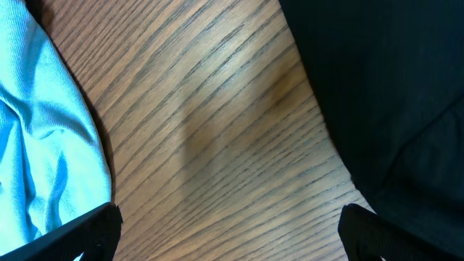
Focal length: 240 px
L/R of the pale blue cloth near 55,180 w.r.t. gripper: Left.
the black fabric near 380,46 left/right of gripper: Right.
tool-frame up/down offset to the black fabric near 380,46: Up: 5.9 cm.
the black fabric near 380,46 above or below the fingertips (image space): Above.
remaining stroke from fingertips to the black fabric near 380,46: 6.4 cm.
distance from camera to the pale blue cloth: 18.3 cm.
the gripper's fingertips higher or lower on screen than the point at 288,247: Higher.
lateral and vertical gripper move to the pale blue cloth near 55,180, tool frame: Left: 13.7 cm, then down: 4.1 cm.
